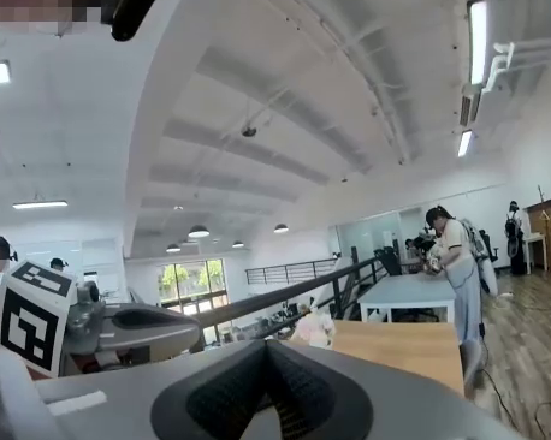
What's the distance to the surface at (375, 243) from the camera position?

about 5778 millimetres

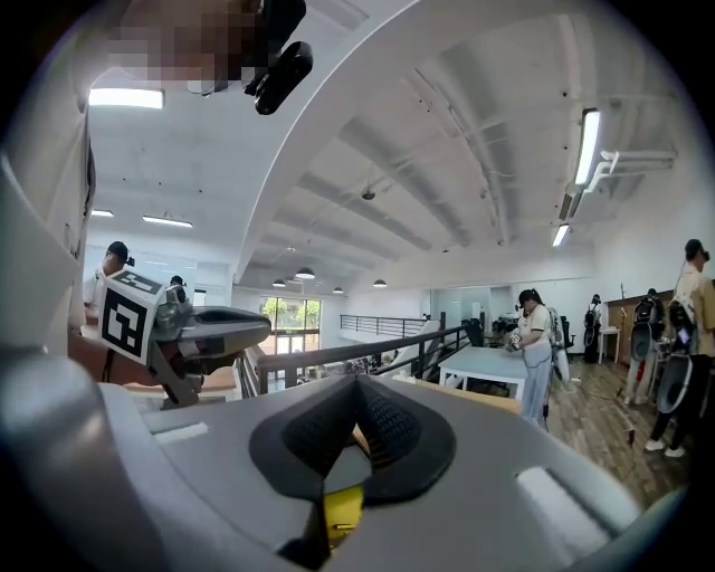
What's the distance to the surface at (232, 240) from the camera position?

about 4408 millimetres

